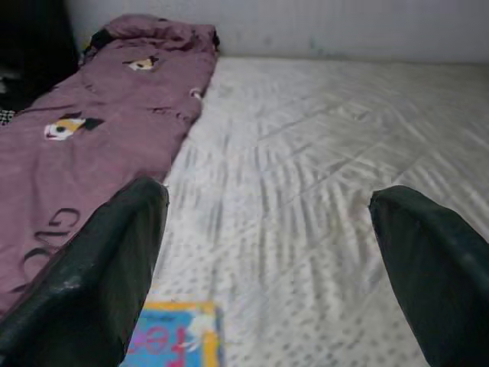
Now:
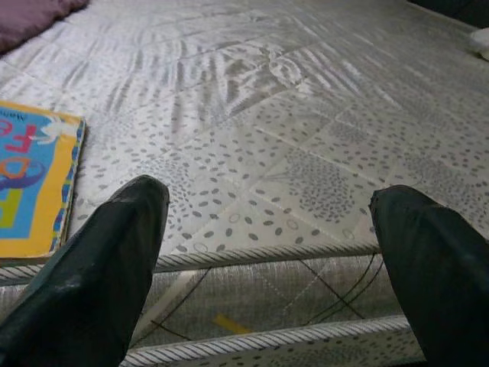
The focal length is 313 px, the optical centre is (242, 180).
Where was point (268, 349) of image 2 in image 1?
out of view
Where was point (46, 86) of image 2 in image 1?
[195, 242]
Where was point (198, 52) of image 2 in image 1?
[315, 180]
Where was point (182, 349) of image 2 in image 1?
out of view
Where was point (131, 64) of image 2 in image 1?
[258, 204]
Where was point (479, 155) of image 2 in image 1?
out of view
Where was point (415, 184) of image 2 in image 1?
out of view
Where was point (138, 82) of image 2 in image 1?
[271, 235]
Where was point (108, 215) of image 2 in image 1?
on the gripper
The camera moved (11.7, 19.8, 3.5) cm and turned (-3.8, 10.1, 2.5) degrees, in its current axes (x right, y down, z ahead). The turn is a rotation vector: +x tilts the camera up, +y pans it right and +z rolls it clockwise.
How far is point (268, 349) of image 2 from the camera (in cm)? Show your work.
In image 1: out of view, so can't triangulate
Depth by eye ≈ 27.2 cm
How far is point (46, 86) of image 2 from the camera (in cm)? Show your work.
In image 1: (195, 242)
Lens distortion: small
Without the rotation = (195, 242) rotated by (3.8, -10.1, -2.5) degrees = (140, 226)
Disparity in y = 226 - 86 = 140 px
Pixels from centre = 226 - 180 = 46 px
Depth = (focal length × move down - pixels from centre × move ahead) / disparity = (313 × 19.8 - 46 × 3.5) / 140 = (6197.4 - 161) / 140 = 6036.4 / 140 = 43.1 cm
